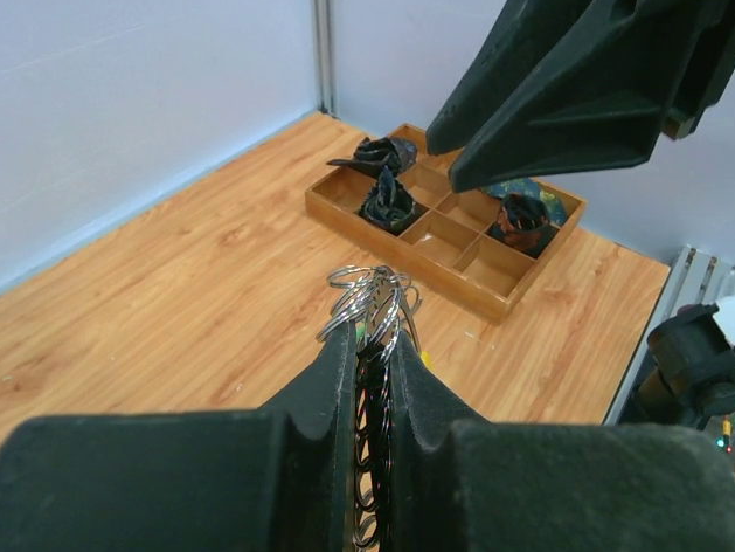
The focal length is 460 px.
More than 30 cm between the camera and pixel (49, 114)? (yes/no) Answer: Yes.
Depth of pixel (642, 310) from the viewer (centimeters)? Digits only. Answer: 61.2
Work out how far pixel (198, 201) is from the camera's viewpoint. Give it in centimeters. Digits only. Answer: 74.9
